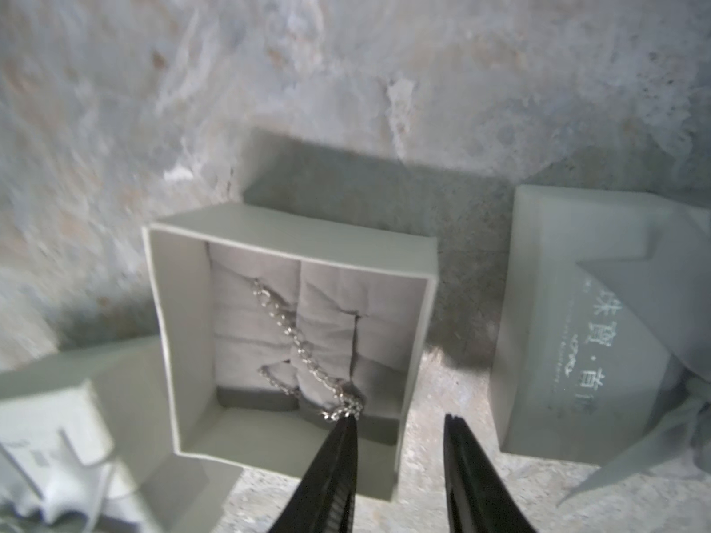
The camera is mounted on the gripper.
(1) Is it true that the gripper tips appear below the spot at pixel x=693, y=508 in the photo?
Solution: no
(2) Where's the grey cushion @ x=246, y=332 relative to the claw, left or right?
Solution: left
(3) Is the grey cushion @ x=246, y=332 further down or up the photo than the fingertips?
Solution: up
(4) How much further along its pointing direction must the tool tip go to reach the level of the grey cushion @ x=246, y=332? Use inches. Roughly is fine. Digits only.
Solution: 1
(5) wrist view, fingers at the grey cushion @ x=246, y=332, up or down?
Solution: up
